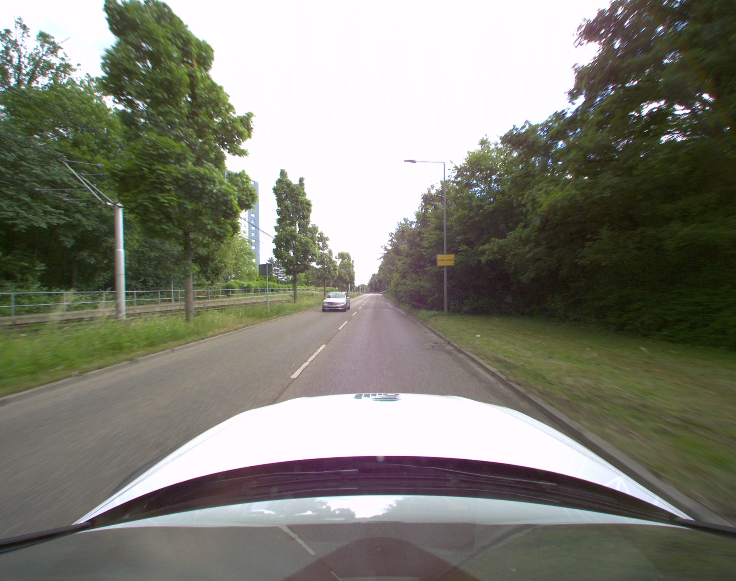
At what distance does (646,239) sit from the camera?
23.1ft

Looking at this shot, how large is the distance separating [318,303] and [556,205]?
22.4m

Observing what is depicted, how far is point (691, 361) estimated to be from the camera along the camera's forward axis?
4.84 metres

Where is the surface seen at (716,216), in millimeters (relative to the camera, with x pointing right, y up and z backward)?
(7775, 1620, -6242)

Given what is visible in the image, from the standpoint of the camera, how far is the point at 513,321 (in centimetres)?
1113

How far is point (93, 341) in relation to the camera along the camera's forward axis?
602 centimetres

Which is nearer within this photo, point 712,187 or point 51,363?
point 51,363

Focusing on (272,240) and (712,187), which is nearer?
(712,187)

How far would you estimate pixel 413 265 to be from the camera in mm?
22327

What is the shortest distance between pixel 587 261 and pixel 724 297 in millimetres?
2555

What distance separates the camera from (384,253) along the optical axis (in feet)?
189

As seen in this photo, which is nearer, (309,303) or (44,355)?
(44,355)

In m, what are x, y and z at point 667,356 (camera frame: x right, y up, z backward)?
(5.64, -1.28, -5.29)

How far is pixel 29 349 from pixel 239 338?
4.49 meters

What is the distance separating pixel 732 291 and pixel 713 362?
2.53m

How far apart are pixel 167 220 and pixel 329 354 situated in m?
6.86

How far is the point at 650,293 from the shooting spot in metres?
7.65

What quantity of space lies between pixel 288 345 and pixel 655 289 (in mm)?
10518

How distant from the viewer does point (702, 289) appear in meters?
6.53

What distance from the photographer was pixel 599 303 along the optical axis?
9151mm

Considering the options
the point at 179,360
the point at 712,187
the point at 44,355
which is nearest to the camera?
the point at 44,355

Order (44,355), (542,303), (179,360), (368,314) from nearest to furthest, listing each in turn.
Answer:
(44,355) → (179,360) → (542,303) → (368,314)

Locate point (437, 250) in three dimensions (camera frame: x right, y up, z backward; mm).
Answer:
(4114, 2436, -17519)
